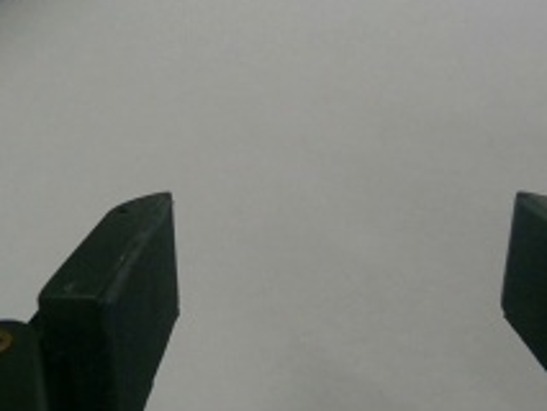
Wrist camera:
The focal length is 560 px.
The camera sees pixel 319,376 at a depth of 178 mm.
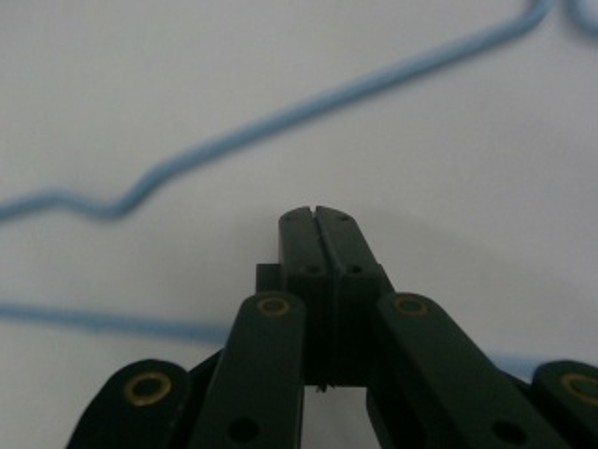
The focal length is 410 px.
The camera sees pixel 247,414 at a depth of 47 mm.
